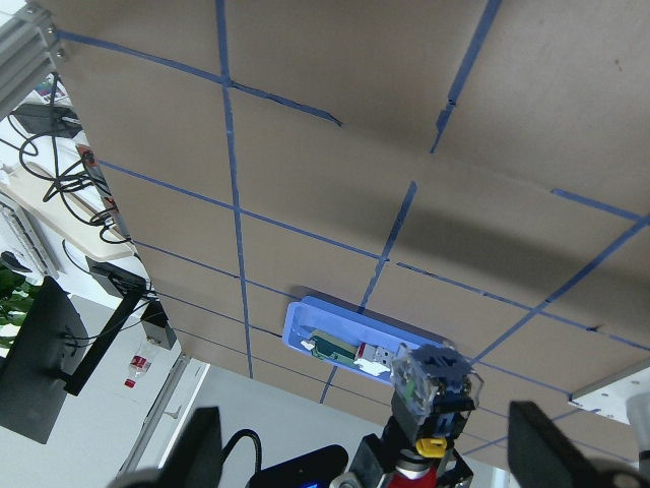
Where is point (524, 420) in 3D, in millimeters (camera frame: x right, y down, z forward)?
(55, 51, 134)

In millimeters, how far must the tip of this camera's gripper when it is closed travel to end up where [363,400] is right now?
1245

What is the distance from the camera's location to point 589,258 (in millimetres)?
572

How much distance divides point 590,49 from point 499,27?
0.074m

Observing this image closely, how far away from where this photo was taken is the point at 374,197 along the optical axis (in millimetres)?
603

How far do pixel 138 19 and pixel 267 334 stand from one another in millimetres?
800

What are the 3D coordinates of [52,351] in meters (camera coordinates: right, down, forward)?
(-0.698, 0.277, 1.172)

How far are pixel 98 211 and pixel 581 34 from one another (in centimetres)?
94.2

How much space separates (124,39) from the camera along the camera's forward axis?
1.698ft

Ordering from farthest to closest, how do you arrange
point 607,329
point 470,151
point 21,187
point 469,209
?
point 21,187, point 607,329, point 469,209, point 470,151

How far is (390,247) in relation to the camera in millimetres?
681

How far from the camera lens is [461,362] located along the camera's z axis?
0.838 feet

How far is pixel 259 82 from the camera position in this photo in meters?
0.510

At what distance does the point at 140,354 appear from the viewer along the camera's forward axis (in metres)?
1.516

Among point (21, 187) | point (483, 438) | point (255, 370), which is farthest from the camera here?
point (255, 370)

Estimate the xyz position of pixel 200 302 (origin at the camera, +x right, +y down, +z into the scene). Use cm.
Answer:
(-30.5, 14.4, 109.9)

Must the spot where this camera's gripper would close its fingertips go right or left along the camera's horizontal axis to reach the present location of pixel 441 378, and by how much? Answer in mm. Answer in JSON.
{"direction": "right", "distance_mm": 47}

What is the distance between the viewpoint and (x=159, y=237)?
35.02 inches

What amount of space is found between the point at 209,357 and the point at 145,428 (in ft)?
0.883

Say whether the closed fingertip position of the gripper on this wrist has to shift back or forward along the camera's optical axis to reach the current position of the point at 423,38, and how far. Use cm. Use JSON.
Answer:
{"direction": "forward", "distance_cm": 25.1}

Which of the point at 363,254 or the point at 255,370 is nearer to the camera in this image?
the point at 363,254

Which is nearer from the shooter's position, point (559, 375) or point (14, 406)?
point (559, 375)

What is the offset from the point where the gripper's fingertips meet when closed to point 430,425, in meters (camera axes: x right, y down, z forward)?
(0.045, 0.044, 0.105)

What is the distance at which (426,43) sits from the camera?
41.3cm

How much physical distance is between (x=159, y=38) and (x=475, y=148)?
356 mm

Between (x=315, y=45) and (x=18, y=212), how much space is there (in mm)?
1037

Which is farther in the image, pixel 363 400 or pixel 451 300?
pixel 363 400
